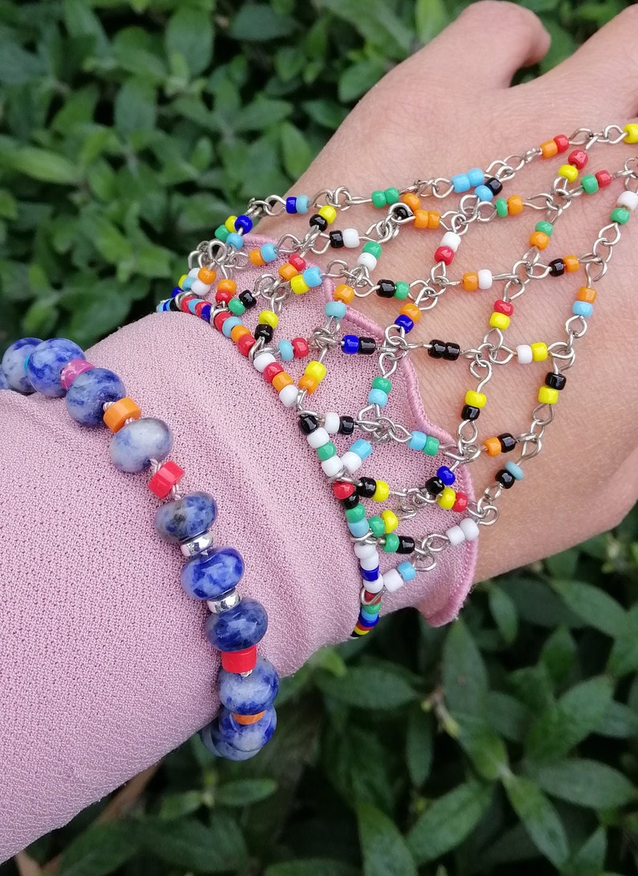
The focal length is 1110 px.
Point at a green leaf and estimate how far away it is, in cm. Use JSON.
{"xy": [538, 817], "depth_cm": 27.8}
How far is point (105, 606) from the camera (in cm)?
20.7
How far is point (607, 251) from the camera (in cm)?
25.2
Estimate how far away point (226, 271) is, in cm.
24.6
